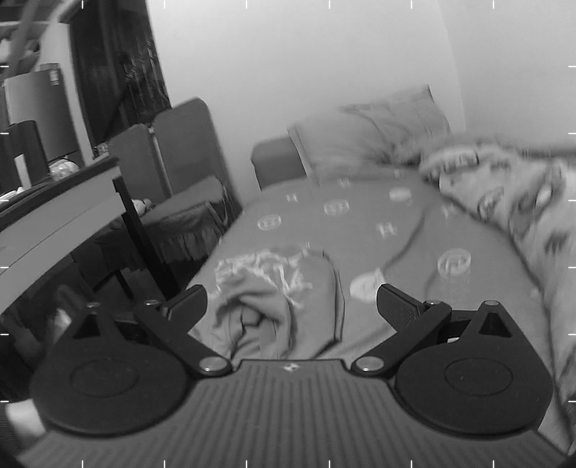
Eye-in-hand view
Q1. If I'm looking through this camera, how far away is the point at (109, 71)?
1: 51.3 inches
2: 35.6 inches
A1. 1

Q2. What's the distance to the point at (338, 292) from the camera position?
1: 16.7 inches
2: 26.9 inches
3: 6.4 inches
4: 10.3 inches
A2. 1

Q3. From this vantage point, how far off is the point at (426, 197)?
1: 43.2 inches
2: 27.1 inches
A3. 2

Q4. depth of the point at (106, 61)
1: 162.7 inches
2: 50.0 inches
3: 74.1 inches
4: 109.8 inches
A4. 2

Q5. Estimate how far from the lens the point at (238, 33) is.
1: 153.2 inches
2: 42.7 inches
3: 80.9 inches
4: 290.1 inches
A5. 2

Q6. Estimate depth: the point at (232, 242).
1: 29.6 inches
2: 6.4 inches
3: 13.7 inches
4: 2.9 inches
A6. 1

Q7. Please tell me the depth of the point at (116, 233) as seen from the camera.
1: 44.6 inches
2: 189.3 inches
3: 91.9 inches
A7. 1

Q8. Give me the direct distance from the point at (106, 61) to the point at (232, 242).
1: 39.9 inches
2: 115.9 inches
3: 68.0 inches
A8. 3

